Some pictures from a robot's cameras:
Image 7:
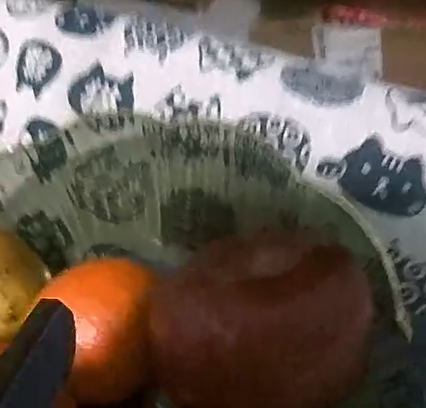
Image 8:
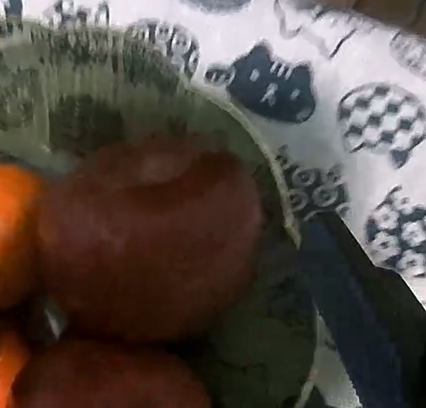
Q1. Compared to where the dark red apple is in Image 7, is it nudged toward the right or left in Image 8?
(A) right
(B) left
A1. (B) left

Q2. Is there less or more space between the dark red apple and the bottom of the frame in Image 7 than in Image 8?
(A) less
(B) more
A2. (A) less

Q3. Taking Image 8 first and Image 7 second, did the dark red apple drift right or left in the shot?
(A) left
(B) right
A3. (B) right

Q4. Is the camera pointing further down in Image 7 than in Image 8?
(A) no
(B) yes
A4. (A) no

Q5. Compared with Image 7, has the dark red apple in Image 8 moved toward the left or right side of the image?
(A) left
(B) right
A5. (A) left

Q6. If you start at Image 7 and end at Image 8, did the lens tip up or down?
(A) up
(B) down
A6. (B) down

